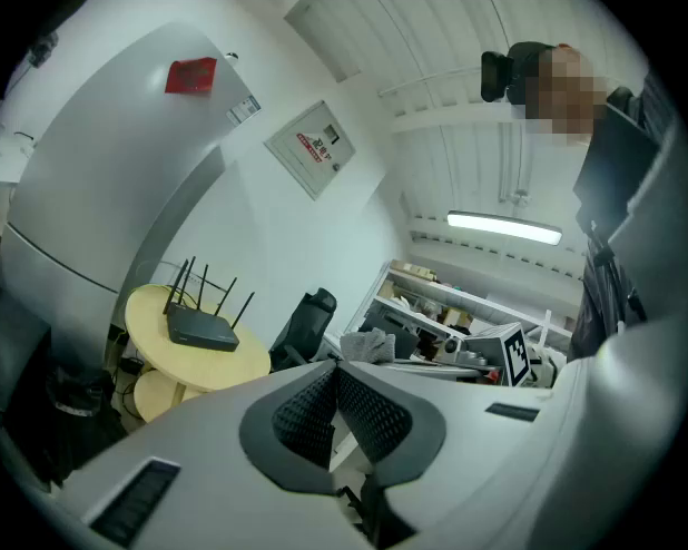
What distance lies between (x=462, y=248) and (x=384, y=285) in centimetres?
164.3

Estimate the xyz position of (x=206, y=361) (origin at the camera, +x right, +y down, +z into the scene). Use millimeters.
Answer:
(-417, 263, 389)

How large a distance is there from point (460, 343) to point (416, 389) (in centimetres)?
16.2

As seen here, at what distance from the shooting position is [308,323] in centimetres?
149.3

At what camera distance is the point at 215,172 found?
0.65m

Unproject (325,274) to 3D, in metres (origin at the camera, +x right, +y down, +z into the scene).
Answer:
(-0.182, -0.006, 1.654)

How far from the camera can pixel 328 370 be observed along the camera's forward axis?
9.0 centimetres

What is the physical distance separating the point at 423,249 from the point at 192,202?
3178 millimetres

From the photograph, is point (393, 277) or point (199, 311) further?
point (393, 277)

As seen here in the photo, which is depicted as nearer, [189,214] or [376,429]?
[376,429]

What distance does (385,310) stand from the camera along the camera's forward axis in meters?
2.55

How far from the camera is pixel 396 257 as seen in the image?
2690mm

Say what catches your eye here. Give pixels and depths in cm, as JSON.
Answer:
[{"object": "router", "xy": [202, 330], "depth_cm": 44.5}]

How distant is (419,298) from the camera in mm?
2460

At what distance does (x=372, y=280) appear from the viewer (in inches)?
91.46

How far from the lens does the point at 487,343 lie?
0.462ft

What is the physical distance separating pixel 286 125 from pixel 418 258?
2.82 metres

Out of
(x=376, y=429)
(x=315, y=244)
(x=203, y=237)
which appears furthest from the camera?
(x=315, y=244)
